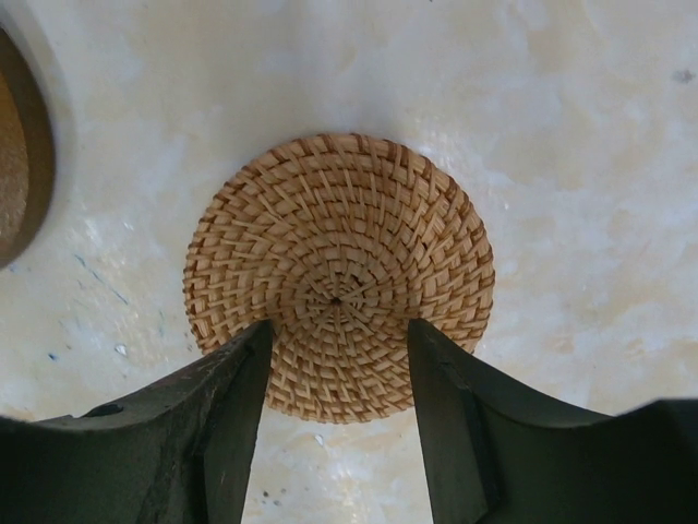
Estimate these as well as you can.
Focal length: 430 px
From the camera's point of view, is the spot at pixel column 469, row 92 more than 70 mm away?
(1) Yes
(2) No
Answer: 1
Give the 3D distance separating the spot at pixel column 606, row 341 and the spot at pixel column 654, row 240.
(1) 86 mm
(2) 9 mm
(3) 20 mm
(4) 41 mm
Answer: 4
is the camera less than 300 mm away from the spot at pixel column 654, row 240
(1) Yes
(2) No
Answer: 1
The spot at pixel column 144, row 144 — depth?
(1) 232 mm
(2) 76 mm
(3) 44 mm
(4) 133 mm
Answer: 4
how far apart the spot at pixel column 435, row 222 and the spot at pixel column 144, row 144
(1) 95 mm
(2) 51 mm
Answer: 1
